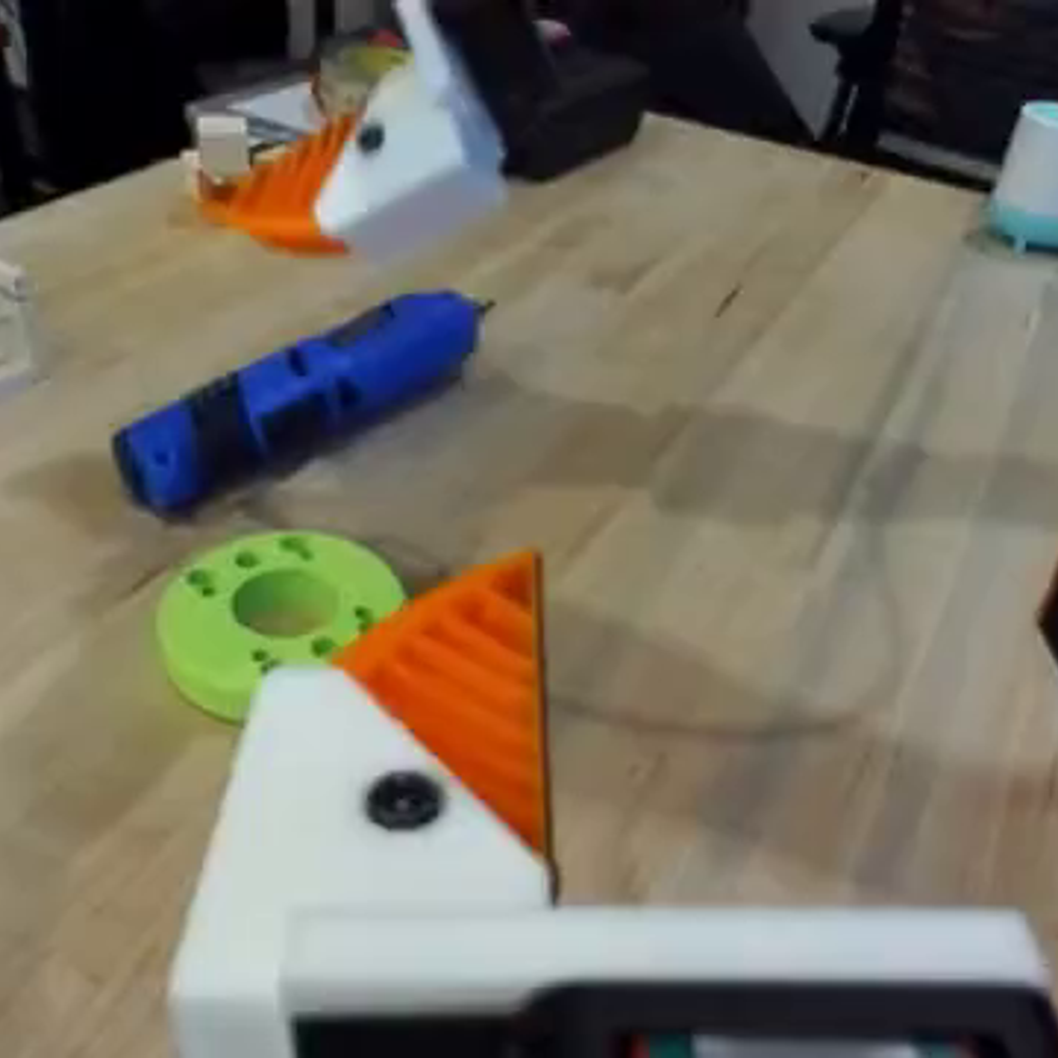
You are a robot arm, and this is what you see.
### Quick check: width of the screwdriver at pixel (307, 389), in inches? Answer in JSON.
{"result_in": 2.0}

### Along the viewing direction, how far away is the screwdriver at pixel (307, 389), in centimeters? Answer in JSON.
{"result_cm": 47.4}

